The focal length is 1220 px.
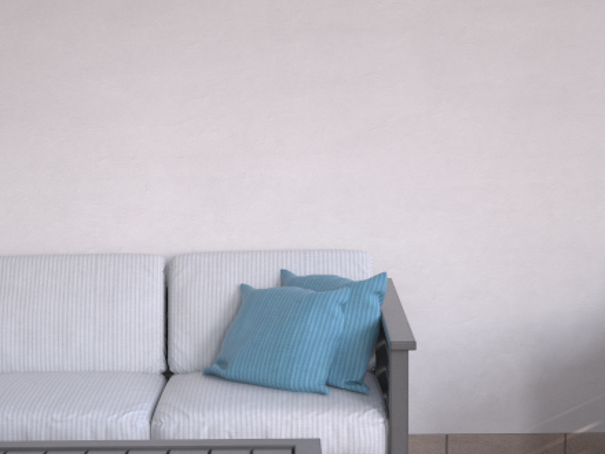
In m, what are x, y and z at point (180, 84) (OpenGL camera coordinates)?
(-0.40, 0.47, -4.07)

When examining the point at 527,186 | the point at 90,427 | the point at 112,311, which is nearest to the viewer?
the point at 90,427

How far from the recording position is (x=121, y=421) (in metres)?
3.37

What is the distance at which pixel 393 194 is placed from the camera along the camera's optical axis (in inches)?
162

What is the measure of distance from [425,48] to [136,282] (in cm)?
121

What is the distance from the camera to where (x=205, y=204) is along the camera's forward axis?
4.11 meters

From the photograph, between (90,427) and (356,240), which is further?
(356,240)

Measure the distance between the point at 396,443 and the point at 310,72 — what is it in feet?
4.36

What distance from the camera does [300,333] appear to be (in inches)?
140

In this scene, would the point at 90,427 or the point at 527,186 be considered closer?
the point at 90,427

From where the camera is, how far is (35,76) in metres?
4.06

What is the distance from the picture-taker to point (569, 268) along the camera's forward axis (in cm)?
415

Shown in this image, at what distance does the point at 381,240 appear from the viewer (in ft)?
13.5

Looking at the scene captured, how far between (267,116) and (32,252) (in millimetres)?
923

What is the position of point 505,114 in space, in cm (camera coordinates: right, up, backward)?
(66, 36, -409)

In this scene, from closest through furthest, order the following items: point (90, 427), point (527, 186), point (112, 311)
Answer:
point (90, 427)
point (112, 311)
point (527, 186)

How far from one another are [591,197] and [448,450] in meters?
0.97

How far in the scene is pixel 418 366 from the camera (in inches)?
164

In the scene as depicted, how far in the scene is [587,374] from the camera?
13.7 ft

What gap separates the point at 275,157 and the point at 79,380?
1.01 m

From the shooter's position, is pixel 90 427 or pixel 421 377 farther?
pixel 421 377

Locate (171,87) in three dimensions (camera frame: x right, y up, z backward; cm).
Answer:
(-44, 46, -407)

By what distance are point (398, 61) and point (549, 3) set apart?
0.51m
